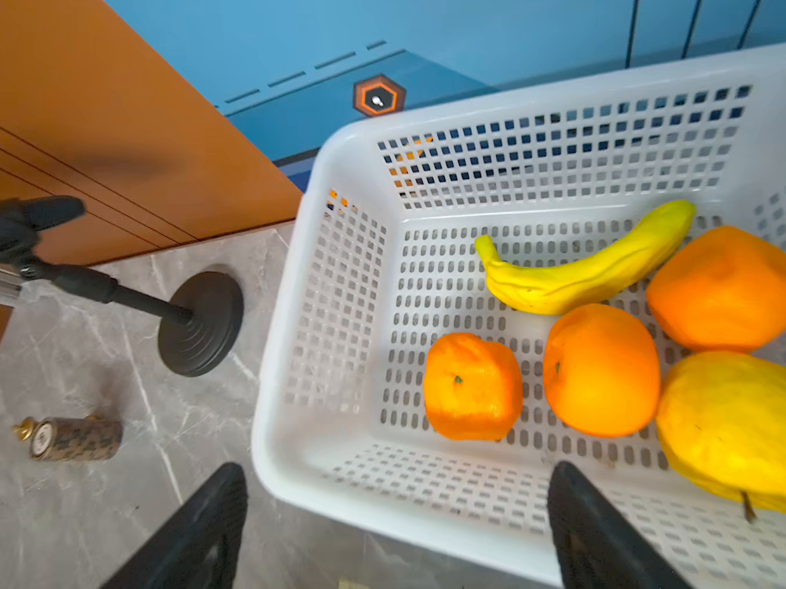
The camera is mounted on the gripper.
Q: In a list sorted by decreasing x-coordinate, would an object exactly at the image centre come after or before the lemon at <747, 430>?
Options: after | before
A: after
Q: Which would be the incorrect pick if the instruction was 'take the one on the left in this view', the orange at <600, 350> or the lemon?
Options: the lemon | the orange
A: the lemon
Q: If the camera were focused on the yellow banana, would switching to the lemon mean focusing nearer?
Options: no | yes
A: yes
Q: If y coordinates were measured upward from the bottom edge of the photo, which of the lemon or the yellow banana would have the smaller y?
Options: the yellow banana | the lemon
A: the lemon
